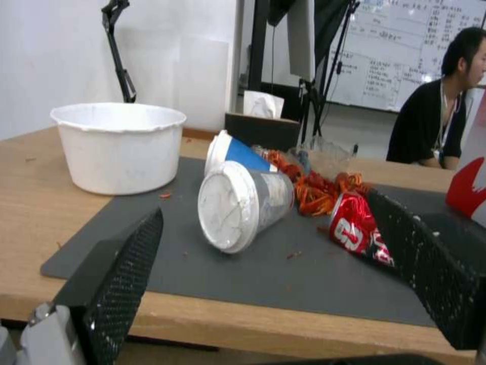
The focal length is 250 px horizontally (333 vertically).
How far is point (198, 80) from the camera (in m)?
0.77
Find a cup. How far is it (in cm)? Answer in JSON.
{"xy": [242, 201], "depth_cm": 28.5}
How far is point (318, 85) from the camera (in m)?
2.01
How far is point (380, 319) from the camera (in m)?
0.26
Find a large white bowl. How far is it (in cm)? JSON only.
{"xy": [122, 147], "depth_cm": 38.4}
